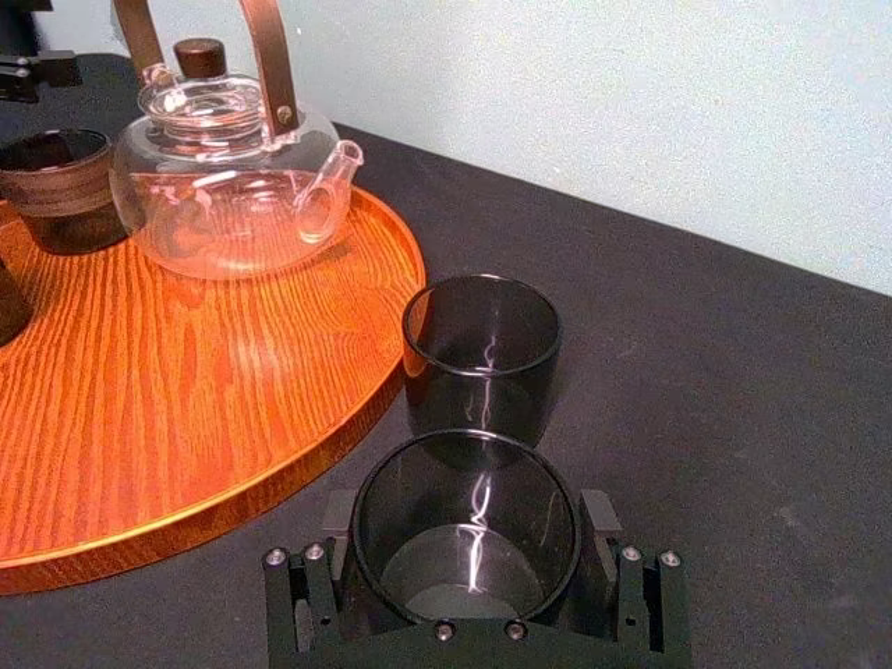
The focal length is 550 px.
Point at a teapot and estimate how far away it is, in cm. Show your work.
Pixel: (230, 177)
Edge pixels: (119, 140), (339, 140)
Apparent size = 339 - 119 = 220 px
Actual size: about 12.8 cm
Distance = focal length * actual size / apparent size = 550 * 12.8 / 220 = 32.0 cm
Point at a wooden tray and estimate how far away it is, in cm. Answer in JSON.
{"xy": [172, 403], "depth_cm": 26.2}
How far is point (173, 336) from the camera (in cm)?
29.9
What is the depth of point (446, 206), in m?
0.419
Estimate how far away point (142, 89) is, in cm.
32.6
